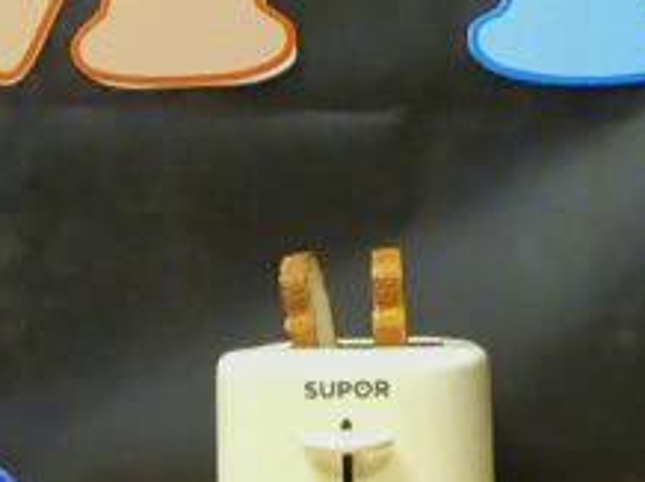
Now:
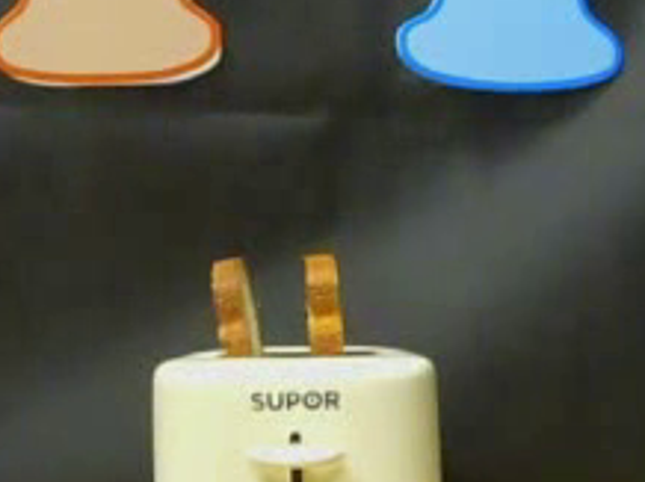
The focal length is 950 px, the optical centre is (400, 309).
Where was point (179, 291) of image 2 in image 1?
[256, 284]
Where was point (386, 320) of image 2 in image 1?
[462, 312]
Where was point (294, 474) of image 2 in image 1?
[344, 460]
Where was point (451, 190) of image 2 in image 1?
[527, 183]
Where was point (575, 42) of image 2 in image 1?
out of view
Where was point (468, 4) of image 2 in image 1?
out of view
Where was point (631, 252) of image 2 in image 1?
out of view
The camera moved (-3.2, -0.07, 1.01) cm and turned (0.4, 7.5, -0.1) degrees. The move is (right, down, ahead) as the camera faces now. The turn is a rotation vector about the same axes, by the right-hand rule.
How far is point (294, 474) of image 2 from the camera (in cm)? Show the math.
Match in image 1: (344, 460)
Lens distortion: too large to triangulate
Depth ≈ 38.6 cm
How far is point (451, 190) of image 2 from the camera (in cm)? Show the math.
Match in image 1: (527, 183)
Lens distortion: too large to triangulate
Depth ≈ 65.4 cm
